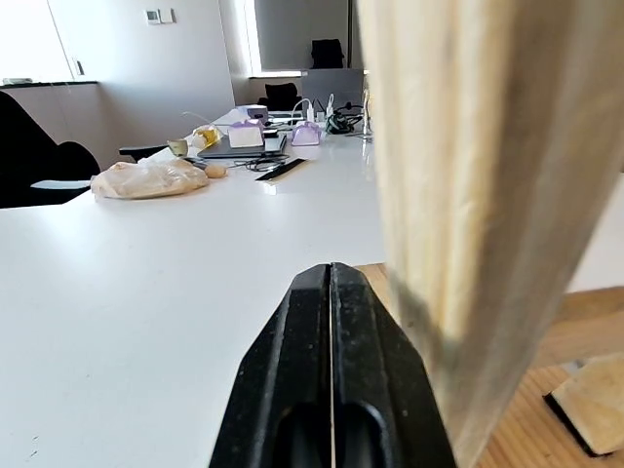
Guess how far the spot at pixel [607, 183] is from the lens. 61 millimeters
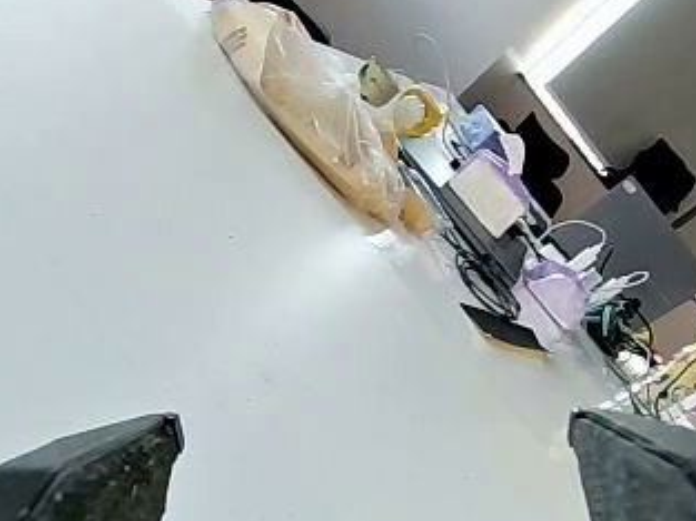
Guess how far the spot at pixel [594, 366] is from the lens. 999 millimeters
